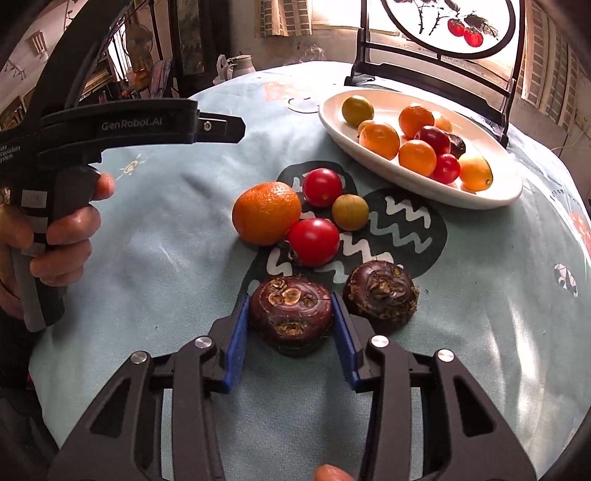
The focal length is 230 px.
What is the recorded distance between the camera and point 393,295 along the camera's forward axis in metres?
0.106

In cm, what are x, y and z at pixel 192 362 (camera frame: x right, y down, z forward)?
(-3.4, 4.1, 6.4)

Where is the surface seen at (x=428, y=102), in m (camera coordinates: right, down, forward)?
(0.215, -0.219, 0.262)

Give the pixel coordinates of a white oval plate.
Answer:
[480,192]

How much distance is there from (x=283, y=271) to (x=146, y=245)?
11.7 centimetres

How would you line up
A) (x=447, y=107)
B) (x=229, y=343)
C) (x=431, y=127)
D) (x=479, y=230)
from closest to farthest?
(x=229, y=343), (x=479, y=230), (x=431, y=127), (x=447, y=107)

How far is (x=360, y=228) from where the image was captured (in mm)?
159

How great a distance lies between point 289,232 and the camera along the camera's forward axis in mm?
133

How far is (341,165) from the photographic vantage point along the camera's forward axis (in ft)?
0.657

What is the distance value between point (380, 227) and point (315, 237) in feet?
0.200

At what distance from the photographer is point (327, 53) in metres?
0.870

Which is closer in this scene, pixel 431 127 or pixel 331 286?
pixel 331 286

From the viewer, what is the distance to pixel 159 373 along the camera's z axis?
0.203ft

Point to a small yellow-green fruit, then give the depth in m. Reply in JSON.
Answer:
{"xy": [350, 212], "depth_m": 0.146}

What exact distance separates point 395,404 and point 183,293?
0.133 meters

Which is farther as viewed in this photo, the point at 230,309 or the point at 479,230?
the point at 479,230

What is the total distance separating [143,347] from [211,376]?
0.277ft

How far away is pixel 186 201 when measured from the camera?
0.186 meters

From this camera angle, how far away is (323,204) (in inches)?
6.36
